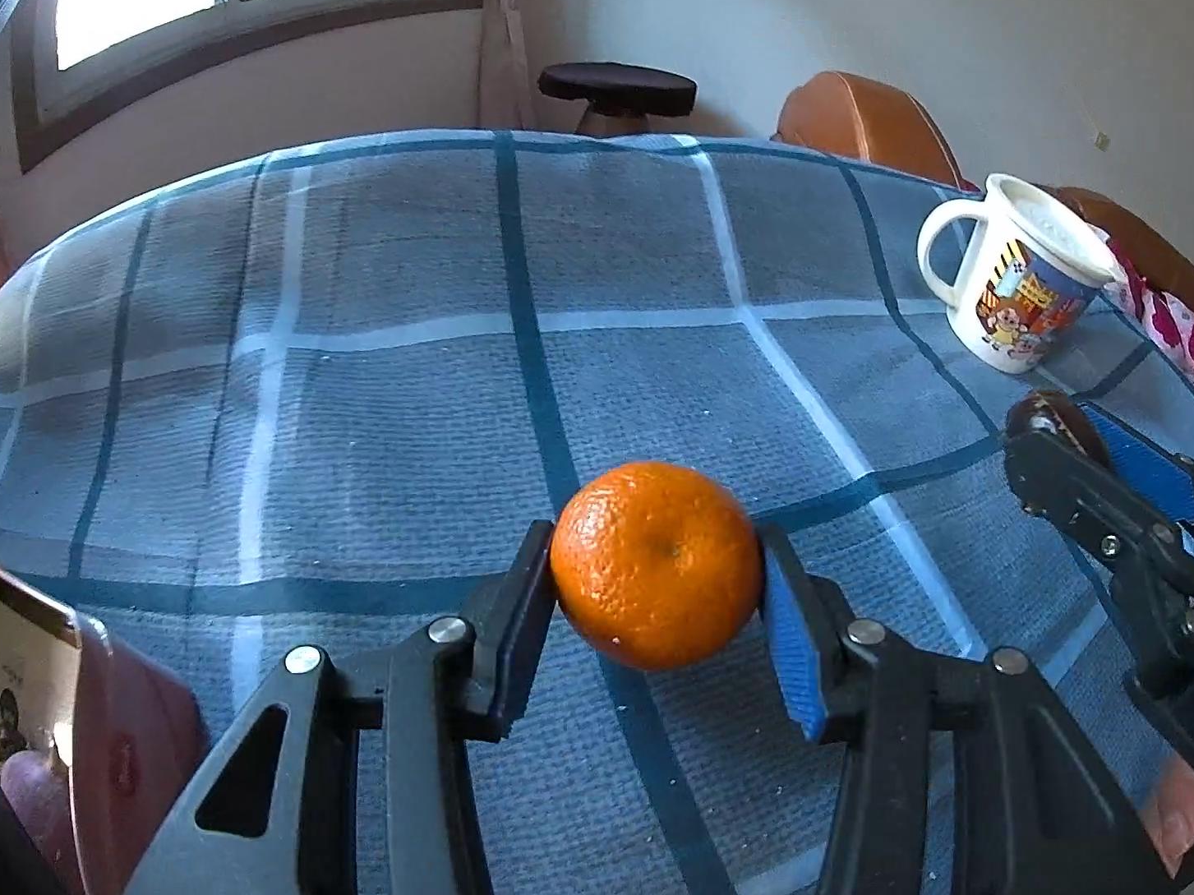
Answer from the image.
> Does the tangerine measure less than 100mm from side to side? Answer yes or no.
yes
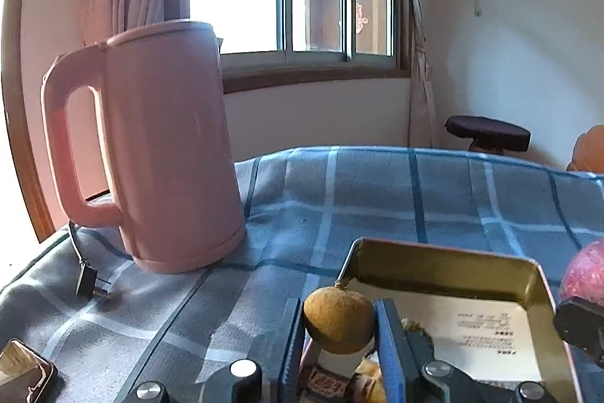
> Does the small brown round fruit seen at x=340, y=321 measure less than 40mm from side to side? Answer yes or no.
yes
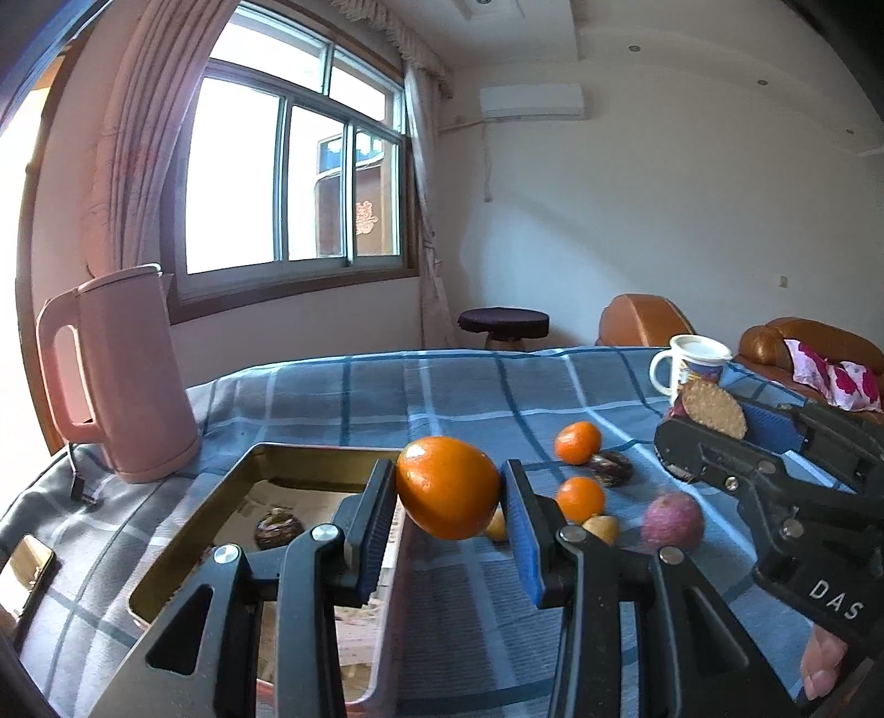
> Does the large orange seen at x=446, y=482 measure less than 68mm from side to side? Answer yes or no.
yes
